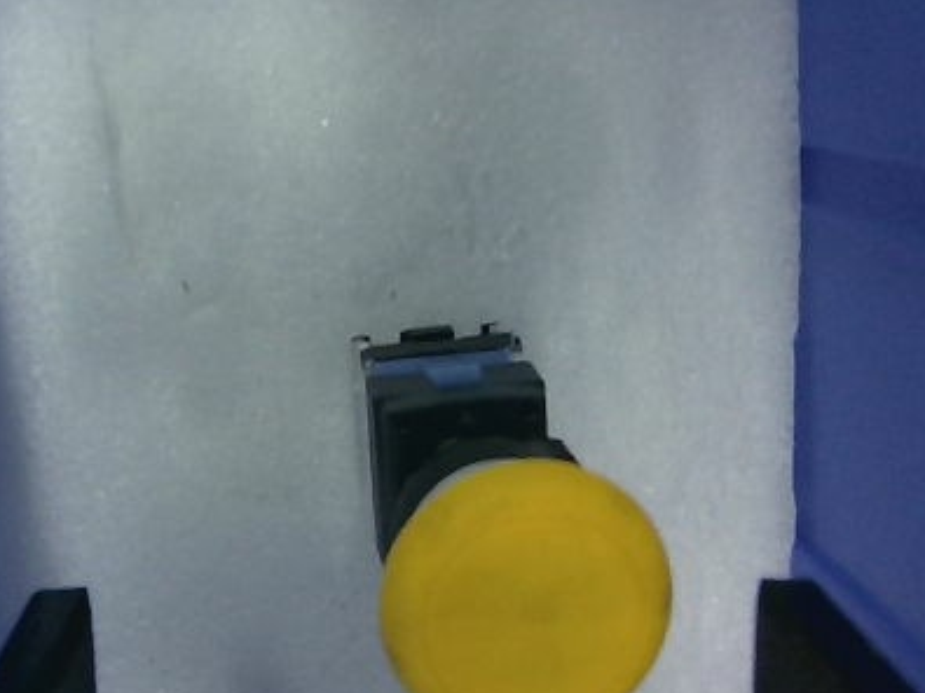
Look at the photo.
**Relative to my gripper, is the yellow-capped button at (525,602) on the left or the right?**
Right

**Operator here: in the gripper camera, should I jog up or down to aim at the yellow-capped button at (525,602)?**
Up

